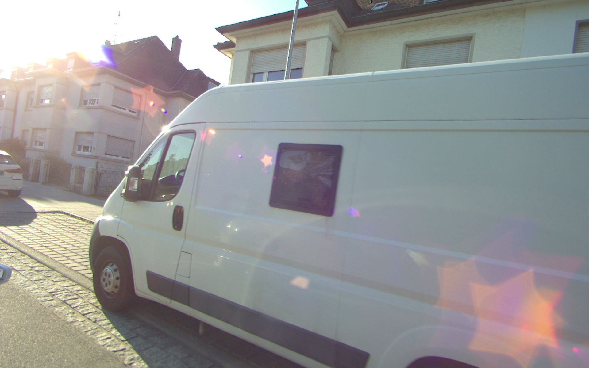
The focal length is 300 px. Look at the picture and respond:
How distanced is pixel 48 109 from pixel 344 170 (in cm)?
2630

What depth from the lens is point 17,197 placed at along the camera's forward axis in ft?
32.8

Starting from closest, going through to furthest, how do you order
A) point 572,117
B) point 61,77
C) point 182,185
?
point 572,117 < point 182,185 < point 61,77

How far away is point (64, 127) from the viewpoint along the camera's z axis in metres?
21.0

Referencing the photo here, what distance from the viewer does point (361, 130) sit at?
6.75 feet

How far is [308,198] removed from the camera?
2174mm

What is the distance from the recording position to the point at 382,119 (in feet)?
6.52

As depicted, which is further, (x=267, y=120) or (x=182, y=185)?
(x=182, y=185)

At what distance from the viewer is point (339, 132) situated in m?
2.14

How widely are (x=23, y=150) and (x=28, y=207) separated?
20280 millimetres

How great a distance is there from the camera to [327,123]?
2.19m

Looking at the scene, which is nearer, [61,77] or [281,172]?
[281,172]

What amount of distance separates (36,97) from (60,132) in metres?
3.90

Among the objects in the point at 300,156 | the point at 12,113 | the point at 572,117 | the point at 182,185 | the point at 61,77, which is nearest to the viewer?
the point at 572,117

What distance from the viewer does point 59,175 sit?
47.9 ft

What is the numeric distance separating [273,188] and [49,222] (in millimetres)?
7486

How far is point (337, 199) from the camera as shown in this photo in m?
2.02

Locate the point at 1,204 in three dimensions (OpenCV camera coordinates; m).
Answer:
(-8.25, 0.32, 8.48)

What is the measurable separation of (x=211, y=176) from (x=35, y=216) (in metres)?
7.75

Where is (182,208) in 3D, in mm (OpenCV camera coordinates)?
(-1001, 137, 2676)

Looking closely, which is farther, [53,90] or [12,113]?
[12,113]

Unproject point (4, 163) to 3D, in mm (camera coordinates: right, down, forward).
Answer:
(-8874, -827, 9222)

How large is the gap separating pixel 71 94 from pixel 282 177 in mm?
24900
